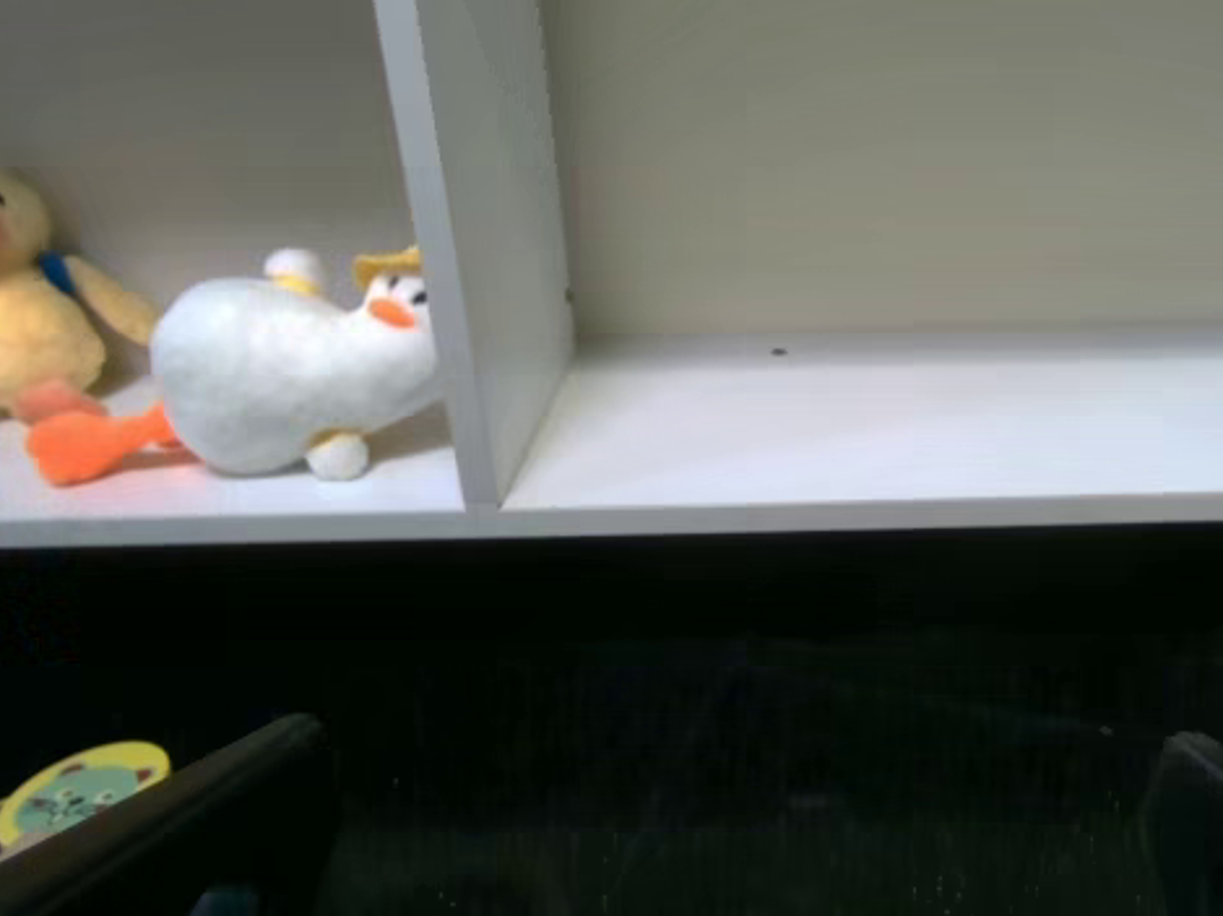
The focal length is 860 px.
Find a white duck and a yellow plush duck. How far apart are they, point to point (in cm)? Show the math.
White duck: pixel (287, 373), depth ~ 31.8 cm
Yellow plush duck: pixel (9, 339), depth ~ 38.0 cm
Gap across the image ~ 16.1 cm
Depth gap = 38.0 - 31.8 = 6.2 cm
Straight-line distance = sqrt(gap across the image**2 + depth gap**2) = sqrt(16.1**2 + 6.2**2) = 17.3 cm
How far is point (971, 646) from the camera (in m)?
0.36
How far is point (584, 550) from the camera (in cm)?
43.7
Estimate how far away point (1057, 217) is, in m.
0.46
